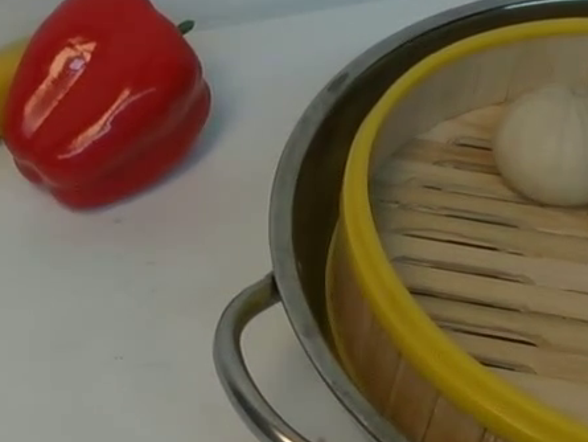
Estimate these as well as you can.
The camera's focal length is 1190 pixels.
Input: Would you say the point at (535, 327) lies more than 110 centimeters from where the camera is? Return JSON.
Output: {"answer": false}
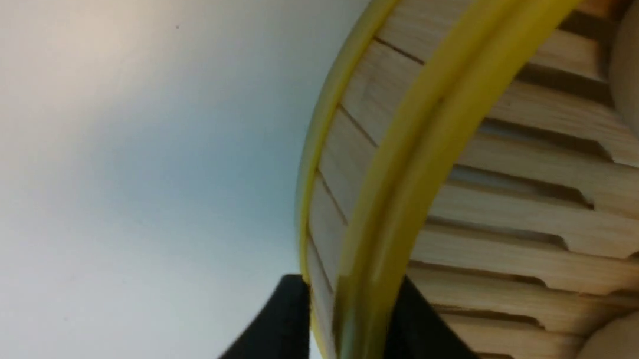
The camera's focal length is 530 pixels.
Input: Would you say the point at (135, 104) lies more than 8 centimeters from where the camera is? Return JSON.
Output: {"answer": true}
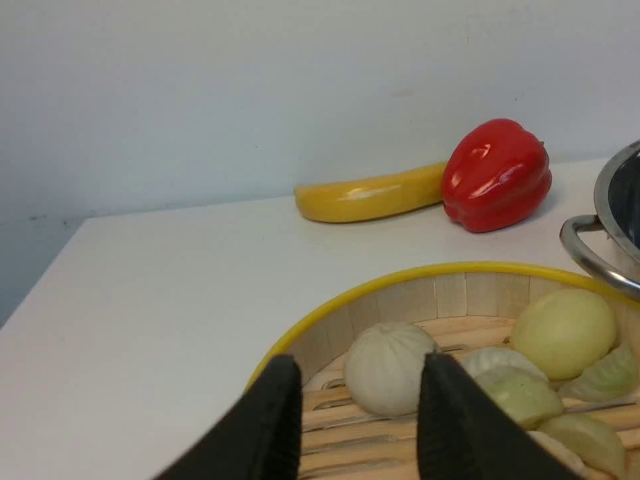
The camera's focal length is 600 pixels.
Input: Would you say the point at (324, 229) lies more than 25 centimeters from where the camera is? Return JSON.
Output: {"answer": true}
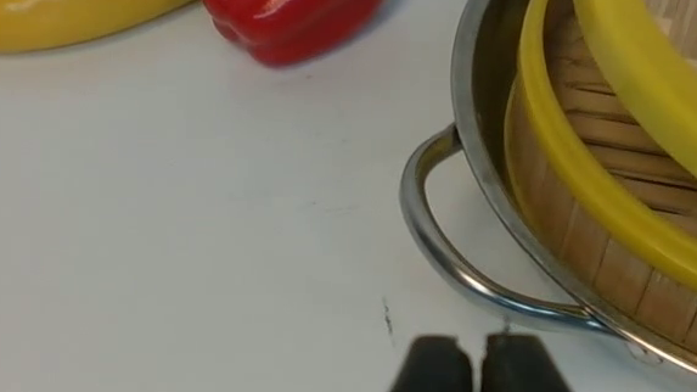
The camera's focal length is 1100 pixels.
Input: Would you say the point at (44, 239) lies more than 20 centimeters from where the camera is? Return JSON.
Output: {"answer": true}
